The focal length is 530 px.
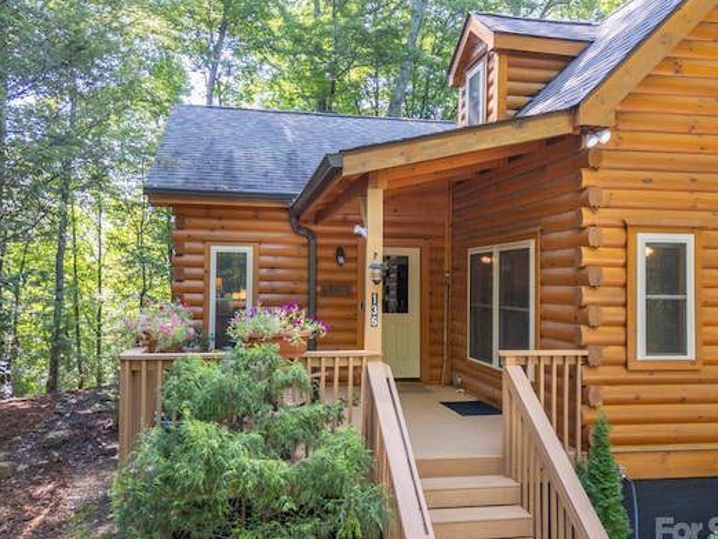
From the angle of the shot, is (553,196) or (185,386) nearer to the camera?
(185,386)

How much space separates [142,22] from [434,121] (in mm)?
6142

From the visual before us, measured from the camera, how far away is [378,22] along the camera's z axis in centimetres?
1644

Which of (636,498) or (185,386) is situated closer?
(185,386)

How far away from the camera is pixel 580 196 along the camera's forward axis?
4975mm

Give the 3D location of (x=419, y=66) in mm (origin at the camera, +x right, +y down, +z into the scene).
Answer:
(2054, -6879, 17823)

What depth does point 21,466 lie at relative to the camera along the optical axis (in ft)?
21.0

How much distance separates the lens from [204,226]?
7707 millimetres

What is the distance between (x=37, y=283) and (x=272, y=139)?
458cm

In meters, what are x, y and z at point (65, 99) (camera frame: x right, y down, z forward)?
(-4.89, -2.83, 8.73)

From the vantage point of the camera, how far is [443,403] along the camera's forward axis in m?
6.71

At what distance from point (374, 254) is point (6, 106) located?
5.71 meters

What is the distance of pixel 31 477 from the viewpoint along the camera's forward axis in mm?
6127

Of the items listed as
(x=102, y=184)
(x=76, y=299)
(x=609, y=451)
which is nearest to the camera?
(x=609, y=451)

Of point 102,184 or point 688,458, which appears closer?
point 688,458

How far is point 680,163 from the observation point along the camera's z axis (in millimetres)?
5087

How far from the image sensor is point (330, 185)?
5304 millimetres

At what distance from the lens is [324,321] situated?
800cm

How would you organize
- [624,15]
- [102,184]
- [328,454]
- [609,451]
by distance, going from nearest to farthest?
[328,454]
[609,451]
[624,15]
[102,184]

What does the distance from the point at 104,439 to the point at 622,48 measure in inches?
323

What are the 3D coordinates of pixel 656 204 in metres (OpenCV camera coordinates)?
(2.84, -0.62, 5.03)

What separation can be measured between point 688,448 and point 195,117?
9.70 metres

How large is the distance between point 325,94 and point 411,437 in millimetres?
14652
